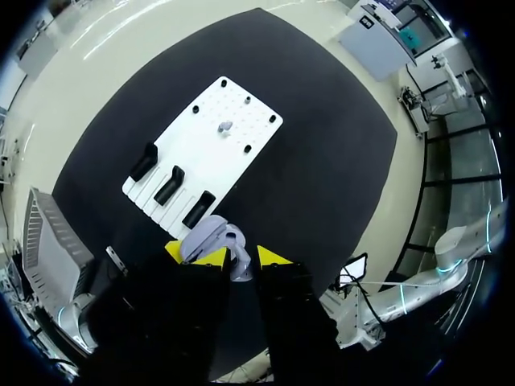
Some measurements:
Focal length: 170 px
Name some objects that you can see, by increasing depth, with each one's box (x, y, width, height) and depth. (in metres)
black plastic handle: [130, 143, 28, 39]; 0.238 m
black plastic handle: [154, 166, 31, 40]; 0.243 m
black plastic handle: [182, 191, 34, 38]; 0.254 m
small gray plastic part: [218, 121, 15, 12]; 0.262 m
white pegboard tray: [122, 76, 161, 163]; 0.285 m

